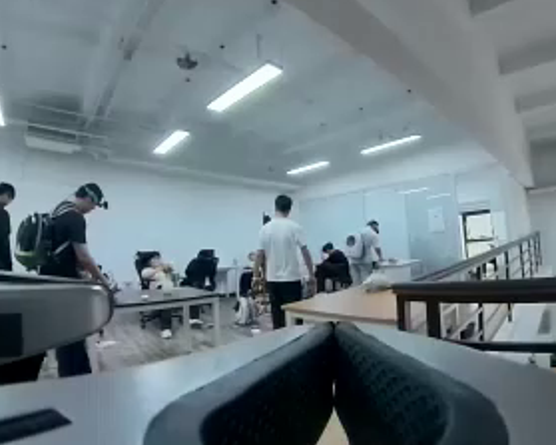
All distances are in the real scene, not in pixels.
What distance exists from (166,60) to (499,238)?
6105 mm

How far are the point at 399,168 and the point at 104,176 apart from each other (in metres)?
5.754

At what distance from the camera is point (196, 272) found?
5.574 m

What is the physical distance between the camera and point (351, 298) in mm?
2256

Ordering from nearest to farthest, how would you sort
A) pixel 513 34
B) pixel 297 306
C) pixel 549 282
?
pixel 549 282, pixel 297 306, pixel 513 34

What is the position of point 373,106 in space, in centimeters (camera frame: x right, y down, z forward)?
(173.2, -214.0, 507.9)

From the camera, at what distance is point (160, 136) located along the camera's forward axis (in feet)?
19.336

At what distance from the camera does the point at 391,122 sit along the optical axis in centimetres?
541.8

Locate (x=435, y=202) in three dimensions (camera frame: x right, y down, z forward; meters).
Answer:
(2.933, -0.326, 5.117)

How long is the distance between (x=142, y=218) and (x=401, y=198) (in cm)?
507.9

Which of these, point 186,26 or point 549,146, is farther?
point 549,146

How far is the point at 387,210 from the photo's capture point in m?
5.638

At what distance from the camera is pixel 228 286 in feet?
21.738

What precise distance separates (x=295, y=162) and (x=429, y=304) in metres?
5.895

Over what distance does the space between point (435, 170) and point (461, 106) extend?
3.629m

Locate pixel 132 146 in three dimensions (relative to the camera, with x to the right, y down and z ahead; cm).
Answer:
(-288.9, -140.5, 568.0)

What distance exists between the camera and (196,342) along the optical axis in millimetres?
3857

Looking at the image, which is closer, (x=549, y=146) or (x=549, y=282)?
(x=549, y=282)

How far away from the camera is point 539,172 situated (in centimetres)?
436.6

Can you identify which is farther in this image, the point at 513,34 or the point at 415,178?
the point at 415,178

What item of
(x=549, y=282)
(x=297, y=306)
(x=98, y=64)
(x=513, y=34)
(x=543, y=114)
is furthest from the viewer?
(x=543, y=114)

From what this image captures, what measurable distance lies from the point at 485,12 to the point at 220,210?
597.1cm

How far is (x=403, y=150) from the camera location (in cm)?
554.4
